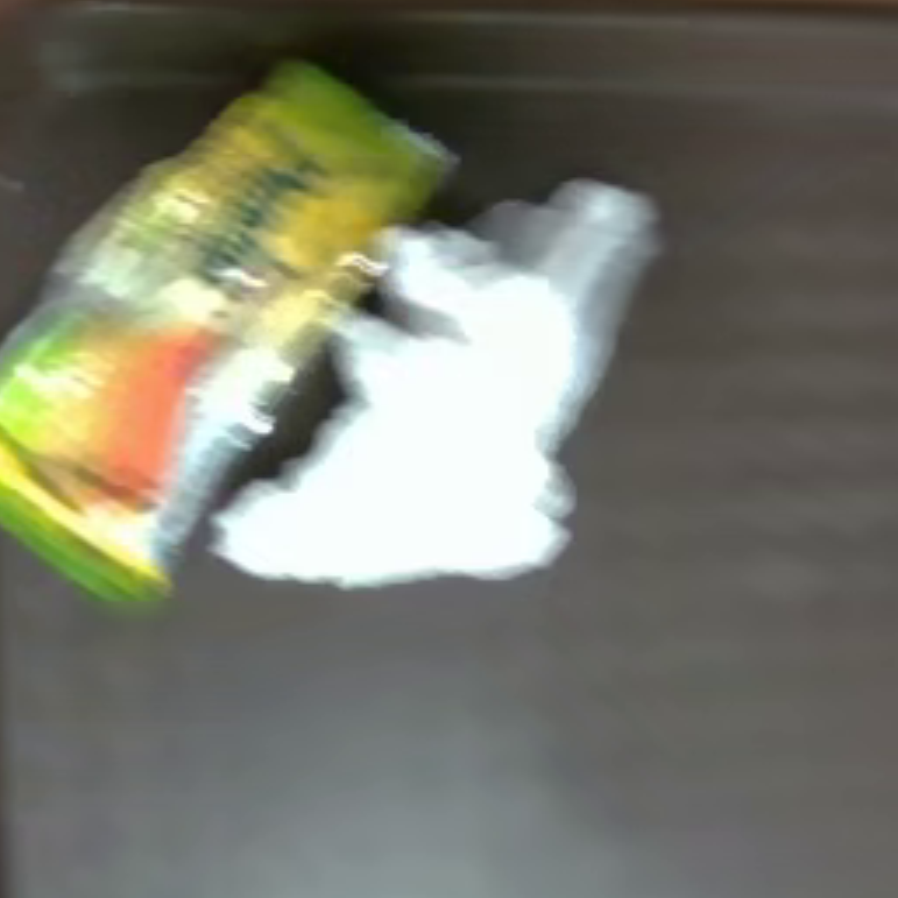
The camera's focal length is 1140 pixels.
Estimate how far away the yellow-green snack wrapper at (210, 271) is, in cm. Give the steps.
Actual span ≈ 12.6 cm
Opposite edges: (31, 542), (336, 81)
Span in pixels = √((336 - 31)² + (542 - 81)²) = 553 px
Depth = focal length · actual span / span in pixels = 1140 · 12.6 / 553 = 26.0 cm
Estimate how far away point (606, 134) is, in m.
0.285
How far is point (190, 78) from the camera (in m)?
0.267
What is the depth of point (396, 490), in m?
0.267
